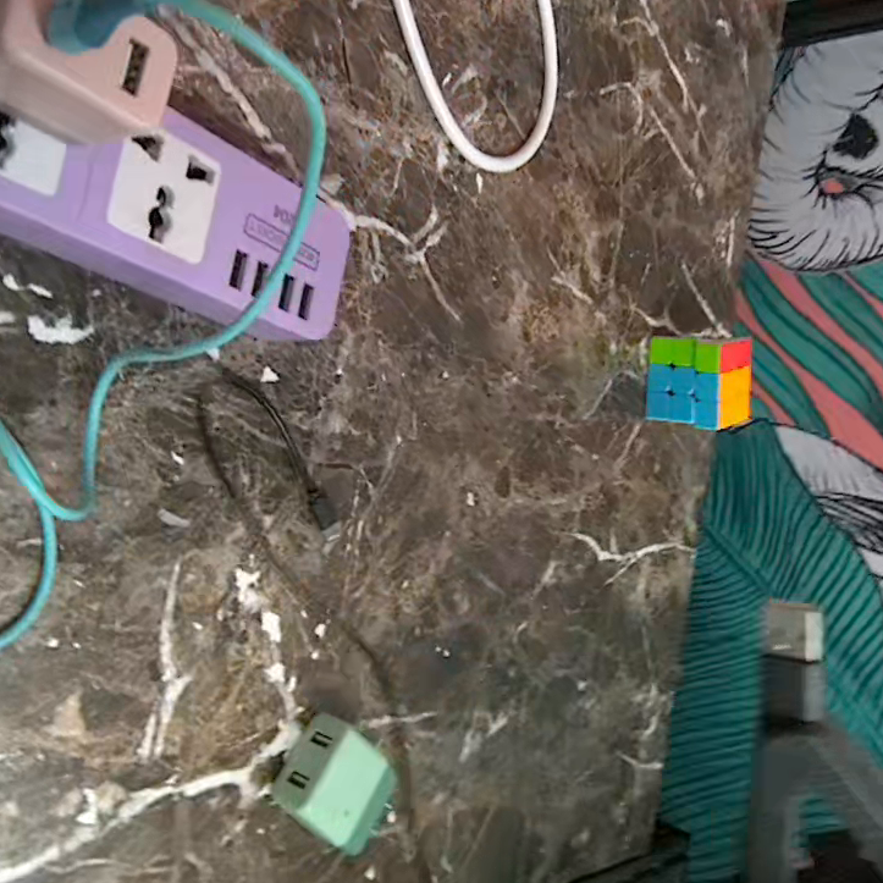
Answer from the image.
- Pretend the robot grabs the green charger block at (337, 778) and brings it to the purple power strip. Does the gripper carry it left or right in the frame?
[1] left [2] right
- 1
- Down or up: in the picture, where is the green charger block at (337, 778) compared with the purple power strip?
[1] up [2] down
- 2
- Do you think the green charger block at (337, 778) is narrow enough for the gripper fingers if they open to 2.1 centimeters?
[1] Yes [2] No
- 2
